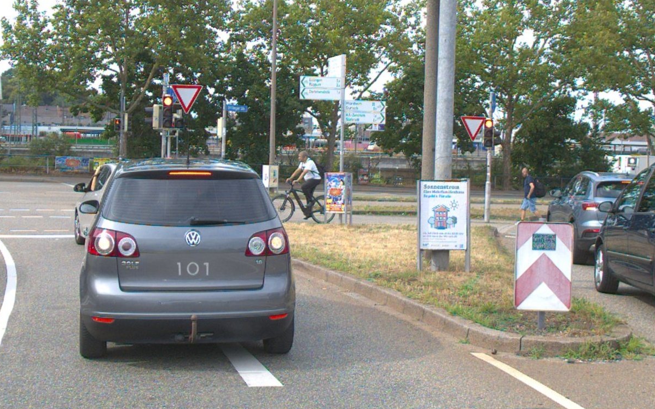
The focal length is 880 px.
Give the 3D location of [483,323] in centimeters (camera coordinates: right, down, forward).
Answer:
(140, 102, 811)

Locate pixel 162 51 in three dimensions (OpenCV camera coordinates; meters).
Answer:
(-8.23, -7.29, 43.37)

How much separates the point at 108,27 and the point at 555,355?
38.3 meters

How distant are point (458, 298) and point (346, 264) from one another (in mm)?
2791

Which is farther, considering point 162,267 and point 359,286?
point 359,286

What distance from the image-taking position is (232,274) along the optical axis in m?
6.66

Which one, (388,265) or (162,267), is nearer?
(162,267)

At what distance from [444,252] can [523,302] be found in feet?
21.2

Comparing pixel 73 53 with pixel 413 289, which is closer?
pixel 413 289

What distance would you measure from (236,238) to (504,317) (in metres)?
2.99

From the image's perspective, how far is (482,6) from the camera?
57.3m

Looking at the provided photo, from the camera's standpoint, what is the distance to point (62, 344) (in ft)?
24.3

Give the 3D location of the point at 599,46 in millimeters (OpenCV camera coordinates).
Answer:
(15454, -8590, 51320)

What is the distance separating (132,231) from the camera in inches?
257

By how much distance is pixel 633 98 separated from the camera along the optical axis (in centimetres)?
6335

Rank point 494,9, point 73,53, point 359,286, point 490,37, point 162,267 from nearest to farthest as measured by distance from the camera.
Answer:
point 162,267 < point 359,286 < point 73,53 < point 490,37 < point 494,9

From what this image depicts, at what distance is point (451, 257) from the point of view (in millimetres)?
12775

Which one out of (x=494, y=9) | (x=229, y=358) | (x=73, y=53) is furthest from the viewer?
(x=494, y=9)

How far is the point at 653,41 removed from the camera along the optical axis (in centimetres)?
5864

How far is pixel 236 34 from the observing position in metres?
47.8

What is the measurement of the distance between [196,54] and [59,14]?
6.85 meters

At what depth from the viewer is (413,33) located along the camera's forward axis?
51053 millimetres

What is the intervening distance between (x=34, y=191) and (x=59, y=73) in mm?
11106
